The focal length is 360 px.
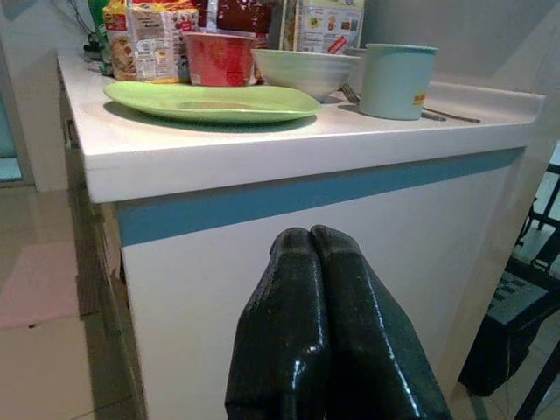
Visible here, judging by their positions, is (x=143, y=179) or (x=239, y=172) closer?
(x=143, y=179)

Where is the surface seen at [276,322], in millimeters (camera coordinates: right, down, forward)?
(-1, 19, 62)

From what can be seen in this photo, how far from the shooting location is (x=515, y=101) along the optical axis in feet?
1.756

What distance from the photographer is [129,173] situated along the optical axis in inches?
9.40

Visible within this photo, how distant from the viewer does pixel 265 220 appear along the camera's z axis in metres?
0.345

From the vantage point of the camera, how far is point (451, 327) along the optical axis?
73.0cm

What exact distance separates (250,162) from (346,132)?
4.30 inches

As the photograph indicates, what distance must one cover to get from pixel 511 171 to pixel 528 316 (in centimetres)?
66.3

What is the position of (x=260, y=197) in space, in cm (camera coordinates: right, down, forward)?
(-2.0, -1.3, 33.0)

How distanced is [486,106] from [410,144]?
0.920 feet

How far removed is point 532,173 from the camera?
1.930ft

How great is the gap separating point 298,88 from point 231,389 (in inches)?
19.37

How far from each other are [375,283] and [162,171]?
21.1cm

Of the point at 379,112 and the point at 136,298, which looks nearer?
the point at 136,298

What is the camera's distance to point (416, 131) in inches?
15.14

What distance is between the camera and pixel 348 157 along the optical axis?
34.4 cm

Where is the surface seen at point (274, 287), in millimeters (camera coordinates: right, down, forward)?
(-2, 15, 70)

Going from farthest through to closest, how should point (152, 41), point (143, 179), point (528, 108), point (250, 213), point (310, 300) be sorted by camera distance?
1. point (152, 41)
2. point (528, 108)
3. point (250, 213)
4. point (143, 179)
5. point (310, 300)

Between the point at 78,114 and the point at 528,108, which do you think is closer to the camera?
the point at 78,114

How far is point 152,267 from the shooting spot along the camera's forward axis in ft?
0.995

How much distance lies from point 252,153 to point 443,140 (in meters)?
0.254

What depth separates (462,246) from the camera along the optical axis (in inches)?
23.48

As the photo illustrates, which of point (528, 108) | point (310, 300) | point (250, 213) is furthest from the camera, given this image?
point (528, 108)
